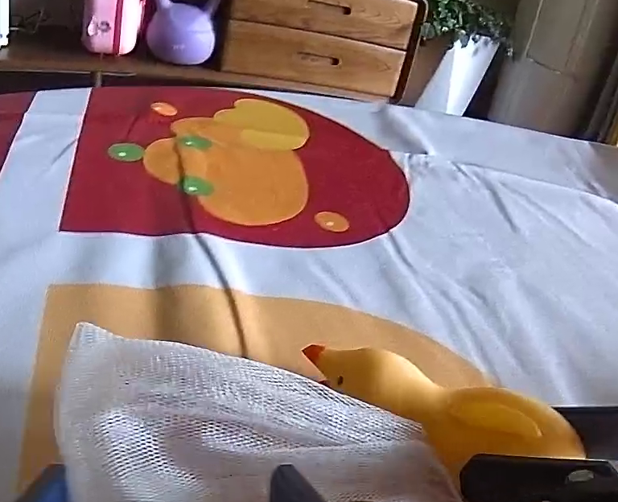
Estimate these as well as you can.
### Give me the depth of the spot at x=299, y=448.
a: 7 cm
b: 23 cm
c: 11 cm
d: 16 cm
d

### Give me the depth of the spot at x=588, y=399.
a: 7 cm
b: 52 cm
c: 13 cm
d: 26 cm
d

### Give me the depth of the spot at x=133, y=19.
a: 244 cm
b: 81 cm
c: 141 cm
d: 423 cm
c

